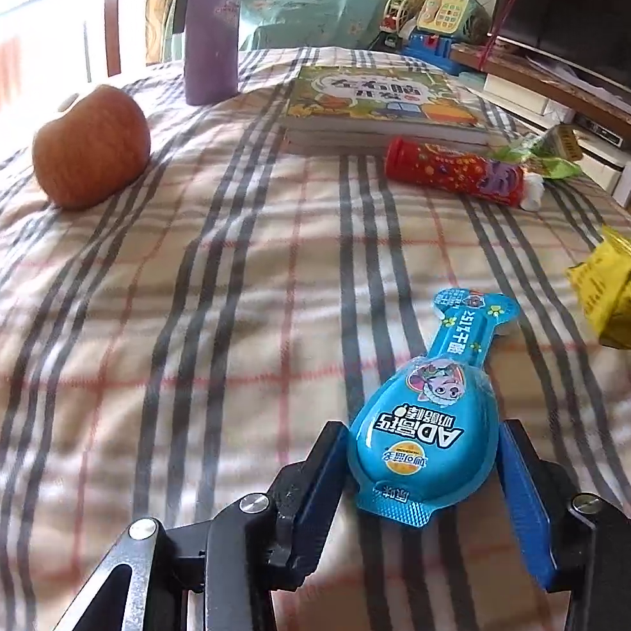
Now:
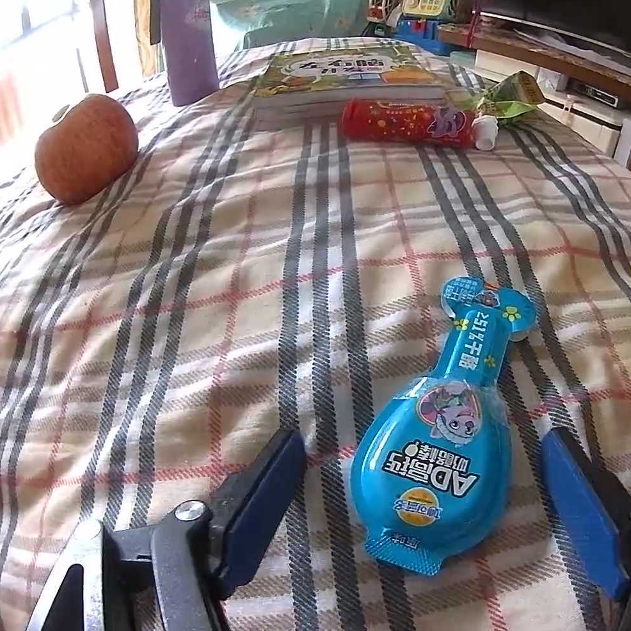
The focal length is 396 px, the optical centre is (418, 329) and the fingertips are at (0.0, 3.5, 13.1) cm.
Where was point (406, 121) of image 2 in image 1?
[455, 172]
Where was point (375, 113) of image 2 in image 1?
[423, 157]
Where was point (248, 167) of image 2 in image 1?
[280, 201]
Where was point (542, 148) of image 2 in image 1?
[583, 214]
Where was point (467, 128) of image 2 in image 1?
[518, 188]
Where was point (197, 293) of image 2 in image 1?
[238, 368]
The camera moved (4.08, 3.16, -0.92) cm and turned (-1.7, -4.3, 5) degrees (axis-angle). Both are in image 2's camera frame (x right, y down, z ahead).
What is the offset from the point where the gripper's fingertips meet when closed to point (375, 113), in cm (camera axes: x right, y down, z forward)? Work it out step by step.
In image 1: (423, 157)
Lens distortion: too large to triangulate
Depth ≈ 24.3 cm
Right of the camera ≈ -3.0 cm
Down from the camera ≈ -14.9 cm
From the fingertips = (right, down, depth) - fingertips = (-3.0, -14.9, 24.3) - (0.0, 3.5, 13.1) = (-3.0, -18.4, 11.2) cm
Between the fingers? no
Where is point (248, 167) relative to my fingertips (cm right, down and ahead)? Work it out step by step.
In image 1: (280, 201)
Lens distortion: too large to triangulate
Depth ≈ 22.6 cm
Right of the camera ≈ -11.1 cm
Down from the camera ≈ -10.6 cm
From the fingertips = (right, down, depth) - fingertips = (-11.1, -10.6, 22.6) - (0.0, 3.5, 13.1) = (-11.1, -14.1, 9.5) cm
Between the fingers? no
